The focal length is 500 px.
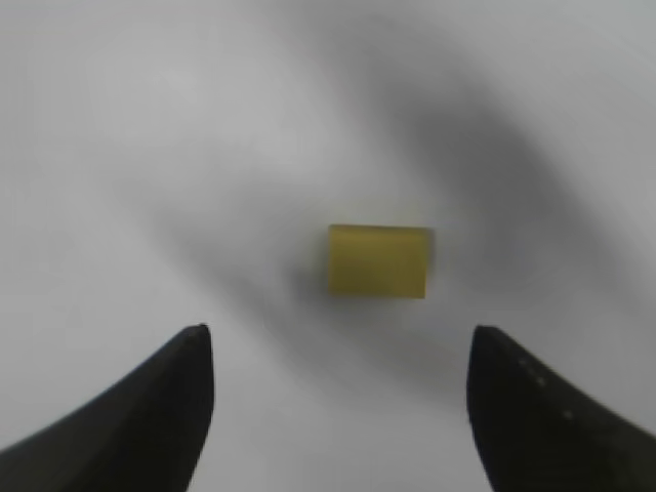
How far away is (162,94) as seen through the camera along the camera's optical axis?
16.3cm

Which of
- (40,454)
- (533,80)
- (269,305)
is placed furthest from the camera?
(269,305)

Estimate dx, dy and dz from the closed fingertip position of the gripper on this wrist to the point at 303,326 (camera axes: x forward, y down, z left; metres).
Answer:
(0.057, 0.003, 0.011)

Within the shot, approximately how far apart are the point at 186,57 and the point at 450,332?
0.127 metres

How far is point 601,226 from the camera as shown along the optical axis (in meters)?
0.166

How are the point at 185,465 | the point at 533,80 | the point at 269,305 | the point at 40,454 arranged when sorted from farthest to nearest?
the point at 269,305 > the point at 533,80 > the point at 185,465 > the point at 40,454

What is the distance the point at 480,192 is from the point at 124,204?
4.67 inches

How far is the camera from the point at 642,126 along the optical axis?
15.8 centimetres

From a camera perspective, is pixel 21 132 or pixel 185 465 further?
pixel 21 132

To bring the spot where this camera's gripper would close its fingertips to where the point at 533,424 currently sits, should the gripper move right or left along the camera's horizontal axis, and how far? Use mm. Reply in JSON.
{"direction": "right", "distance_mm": 33}

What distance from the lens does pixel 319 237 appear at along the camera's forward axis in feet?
0.560

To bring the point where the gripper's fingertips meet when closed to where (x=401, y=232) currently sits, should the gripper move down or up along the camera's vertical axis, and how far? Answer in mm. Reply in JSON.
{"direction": "up", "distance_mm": 30}

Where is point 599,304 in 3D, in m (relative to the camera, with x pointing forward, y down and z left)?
(0.171, 0.026, -0.091)

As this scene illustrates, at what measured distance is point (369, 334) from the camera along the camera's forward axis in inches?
6.99

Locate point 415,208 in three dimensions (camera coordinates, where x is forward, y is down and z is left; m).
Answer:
(0.167, -0.006, -0.029)

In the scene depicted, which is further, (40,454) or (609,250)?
(609,250)

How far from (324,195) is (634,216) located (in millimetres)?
101

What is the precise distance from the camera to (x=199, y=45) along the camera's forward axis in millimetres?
159

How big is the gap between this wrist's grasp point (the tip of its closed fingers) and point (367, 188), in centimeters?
6.5

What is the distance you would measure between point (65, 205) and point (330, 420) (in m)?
0.120

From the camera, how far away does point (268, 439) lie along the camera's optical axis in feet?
0.618

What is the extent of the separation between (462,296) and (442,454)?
6.2cm

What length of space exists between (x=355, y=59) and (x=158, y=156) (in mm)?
71

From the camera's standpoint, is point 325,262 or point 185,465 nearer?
point 185,465

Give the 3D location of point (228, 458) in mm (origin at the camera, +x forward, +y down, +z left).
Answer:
(191, 87, 38)

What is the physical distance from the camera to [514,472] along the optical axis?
0.094 meters

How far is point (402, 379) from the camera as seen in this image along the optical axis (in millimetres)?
181
